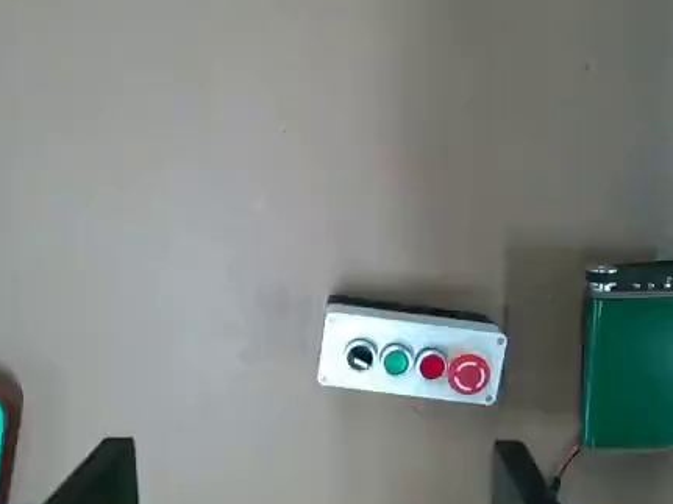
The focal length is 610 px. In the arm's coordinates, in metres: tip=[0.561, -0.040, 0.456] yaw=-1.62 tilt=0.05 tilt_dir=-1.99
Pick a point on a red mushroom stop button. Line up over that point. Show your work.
Red mushroom stop button: at (467, 373)
Going straight down, the gripper lands at: (327, 237)
Error right in the image ~ 0.126 m
Error up in the image ~ -0.115 m
Image right, in the arm's axes = (cos(yaw), sin(yaw)) = (cos(-1.62), sin(-1.62)) = (-0.049, -0.999)
Image up, in the arm's axes = (-sin(yaw), cos(yaw)) = (0.999, -0.049)
Move = error right * image right + error up * image up = 0.126 * (-0.049, -0.999) + (-0.115) * (0.999, -0.049) = (-0.121, -0.120) m
New position = tip + move = (0.561, -0.040) + (-0.121, -0.120) = (0.440, -0.160) m
Length of the move = sqrt((-0.121)**2 + (-0.120)**2) = 0.170 m
Lined up before the move (within 0.02 m)? 0.170 >= 0.02, so no
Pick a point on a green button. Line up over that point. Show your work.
Green button: at (395, 361)
Going straight down, the gripper lands at: (327, 237)
Error right in the image ~ 0.061 m
Error up in the image ~ -0.106 m
Image right, in the arm's axes = (cos(yaw), sin(yaw)) = (cos(-1.62), sin(-1.62)) = (-0.049, -0.999)
Image up, in the arm's axes = (-sin(yaw), cos(yaw)) = (0.999, -0.049)
Move = error right * image right + error up * image up = 0.061 * (-0.049, -0.999) + (-0.106) * (0.999, -0.049) = (-0.109, -0.056) m
New position = tip + move = (0.561, -0.040) + (-0.109, -0.056) = (0.452, -0.096) m
Length of the move = sqrt((-0.109)**2 + (-0.056)**2) = 0.123 m
Lined up before the move (within 0.02 m)? 0.123 >= 0.02, so no
